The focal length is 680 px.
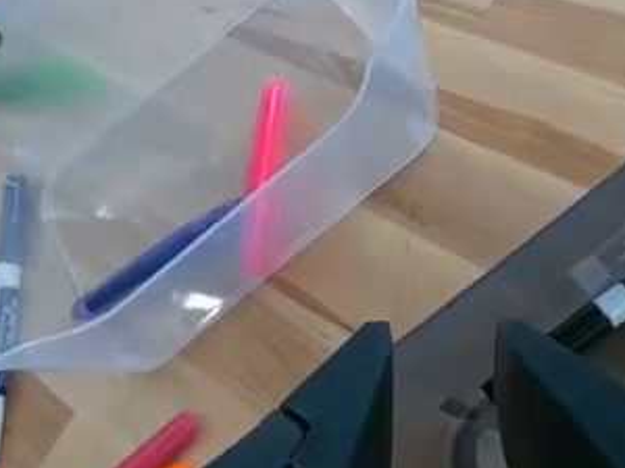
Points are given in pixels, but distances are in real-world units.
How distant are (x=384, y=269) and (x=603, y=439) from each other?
0.648ft

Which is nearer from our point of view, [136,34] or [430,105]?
[430,105]

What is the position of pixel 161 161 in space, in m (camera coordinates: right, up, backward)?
(-0.069, 0.034, -0.323)

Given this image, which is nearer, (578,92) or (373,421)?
(373,421)

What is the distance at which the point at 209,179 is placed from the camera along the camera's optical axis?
1.012 feet

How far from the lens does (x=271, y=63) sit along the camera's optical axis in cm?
31.7

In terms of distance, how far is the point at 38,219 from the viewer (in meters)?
0.341

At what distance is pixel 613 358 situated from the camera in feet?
0.701

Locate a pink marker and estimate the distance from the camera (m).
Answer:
(263, 148), 0.292 m

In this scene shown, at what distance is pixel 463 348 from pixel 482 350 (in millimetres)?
14

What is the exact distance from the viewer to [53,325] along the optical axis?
0.315 meters

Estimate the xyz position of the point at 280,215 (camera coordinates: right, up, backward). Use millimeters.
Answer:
(-11, 7, -251)

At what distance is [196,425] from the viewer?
271 mm

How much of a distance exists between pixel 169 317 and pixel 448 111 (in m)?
0.137

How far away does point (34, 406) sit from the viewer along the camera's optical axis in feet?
0.999

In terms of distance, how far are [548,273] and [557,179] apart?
7.3 cm

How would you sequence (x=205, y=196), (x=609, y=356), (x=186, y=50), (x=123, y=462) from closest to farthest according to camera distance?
(x=609, y=356)
(x=123, y=462)
(x=205, y=196)
(x=186, y=50)

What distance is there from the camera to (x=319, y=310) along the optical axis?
0.266m
